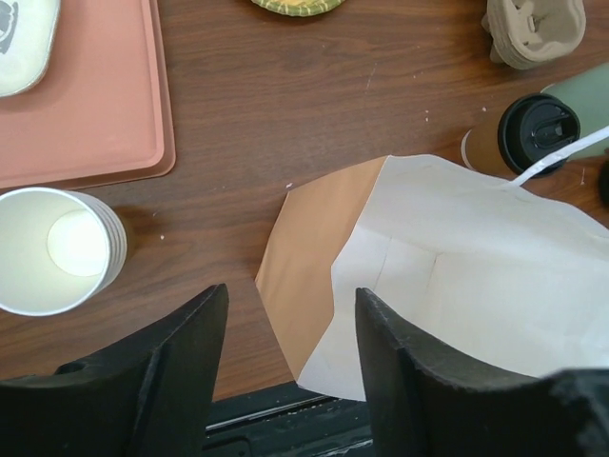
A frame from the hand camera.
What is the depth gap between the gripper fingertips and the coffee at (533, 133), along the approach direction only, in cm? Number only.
24.3
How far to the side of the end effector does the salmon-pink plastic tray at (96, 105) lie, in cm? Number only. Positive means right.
-20.4
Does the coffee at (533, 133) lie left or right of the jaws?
right
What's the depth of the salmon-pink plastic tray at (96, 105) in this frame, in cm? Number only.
36.6
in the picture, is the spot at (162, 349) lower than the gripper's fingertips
yes
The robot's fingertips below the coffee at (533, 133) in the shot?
yes
